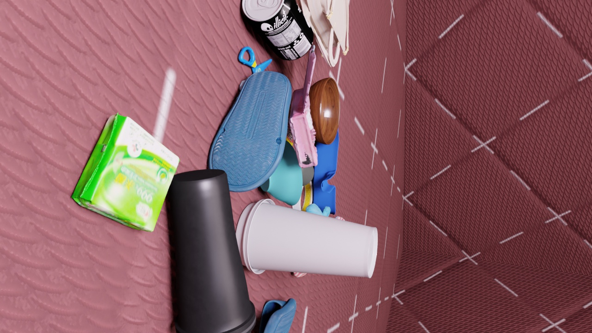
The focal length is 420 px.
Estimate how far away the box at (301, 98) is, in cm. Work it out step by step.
Opposite edges: (311, 47), (313, 166)
Physical size across the line of sight ~ 21.0 cm
Size in pixels = sqrt((313 - 311)**2 + (166 - 47)**2) = 119 px
Distance = focal length * physical size / size in pixels = 420 * 21.0 / 119 = 74.1 cm
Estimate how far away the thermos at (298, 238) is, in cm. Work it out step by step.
Opposite edges: (236, 235), (378, 239)
Physical size across the line of sight ~ 24.1 cm
Size in pixels = sqrt((378 - 236)**2 + (239 - 235)**2) = 142 px
Distance = focal length * physical size / size in pixels = 420 * 24.1 / 142 = 71.3 cm
